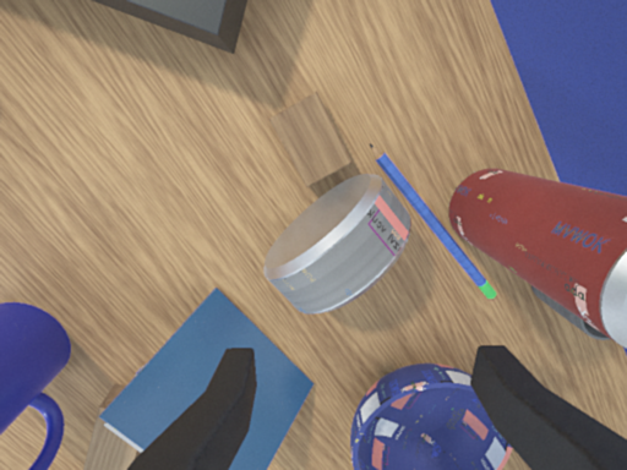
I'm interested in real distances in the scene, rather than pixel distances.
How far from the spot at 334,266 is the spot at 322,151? ~8.3 cm.
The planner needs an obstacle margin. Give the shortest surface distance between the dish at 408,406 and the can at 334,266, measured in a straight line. ~9.5 cm.
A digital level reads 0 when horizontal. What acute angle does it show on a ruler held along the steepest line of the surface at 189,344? ~47 deg.
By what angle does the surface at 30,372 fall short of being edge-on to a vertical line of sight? ~0 deg.
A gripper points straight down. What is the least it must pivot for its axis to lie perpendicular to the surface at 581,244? ~90 deg.
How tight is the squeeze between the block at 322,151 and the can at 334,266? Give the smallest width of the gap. ~0.8 cm.
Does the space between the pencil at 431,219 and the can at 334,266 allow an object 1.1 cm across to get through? Yep.
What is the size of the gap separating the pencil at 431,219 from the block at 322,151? ~1.6 cm.
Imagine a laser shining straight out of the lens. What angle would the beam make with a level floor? ~72 deg.
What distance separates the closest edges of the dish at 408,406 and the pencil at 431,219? ~5.7 cm.
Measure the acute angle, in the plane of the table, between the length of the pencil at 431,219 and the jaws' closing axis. ~49 deg.
